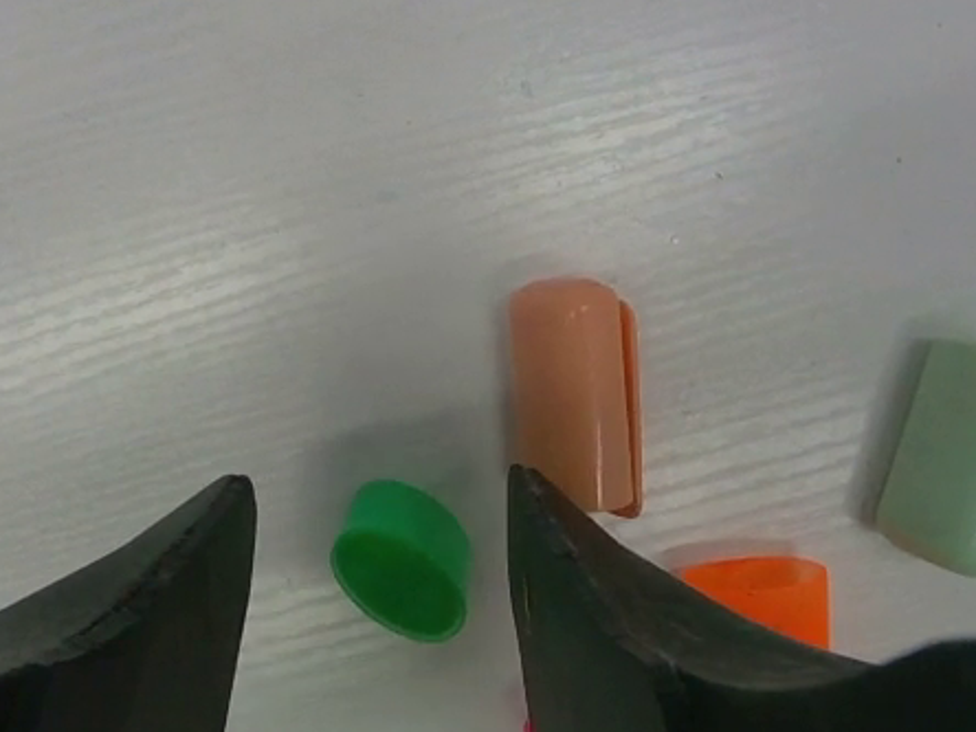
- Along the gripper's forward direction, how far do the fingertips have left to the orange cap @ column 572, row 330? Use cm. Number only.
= 2.1
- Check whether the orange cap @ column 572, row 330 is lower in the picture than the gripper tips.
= no
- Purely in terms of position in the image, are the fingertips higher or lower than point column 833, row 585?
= higher
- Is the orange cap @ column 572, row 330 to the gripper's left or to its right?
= right
